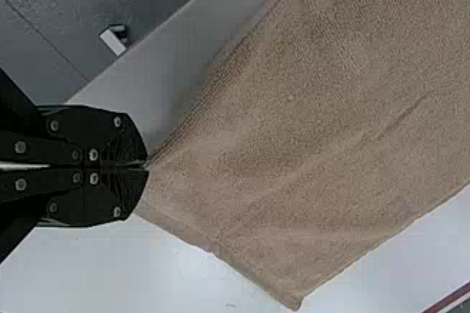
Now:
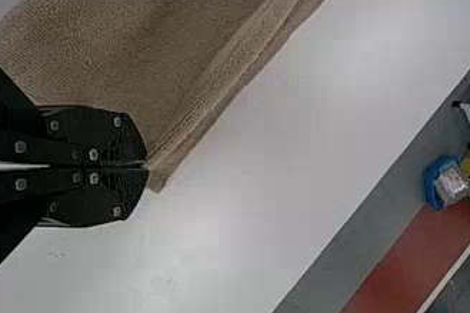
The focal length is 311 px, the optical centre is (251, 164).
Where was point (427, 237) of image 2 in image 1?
hidden
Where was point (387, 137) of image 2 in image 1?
out of view
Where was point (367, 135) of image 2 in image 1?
[465, 259]
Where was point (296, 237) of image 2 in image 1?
out of view
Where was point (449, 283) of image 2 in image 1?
[458, 306]
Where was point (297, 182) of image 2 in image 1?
[403, 286]
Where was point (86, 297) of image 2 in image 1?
out of view
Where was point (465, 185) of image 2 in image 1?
out of view
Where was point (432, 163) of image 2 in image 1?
out of view
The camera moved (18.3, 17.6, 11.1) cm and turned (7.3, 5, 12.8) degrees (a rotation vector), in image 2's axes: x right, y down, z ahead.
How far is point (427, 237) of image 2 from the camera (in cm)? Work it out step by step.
Match in image 1: hidden, so can't triangulate
Depth ≈ 213.9 cm
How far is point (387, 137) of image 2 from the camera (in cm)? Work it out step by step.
Match in image 1: out of view, so can't triangulate
Depth ≈ 40.3 cm
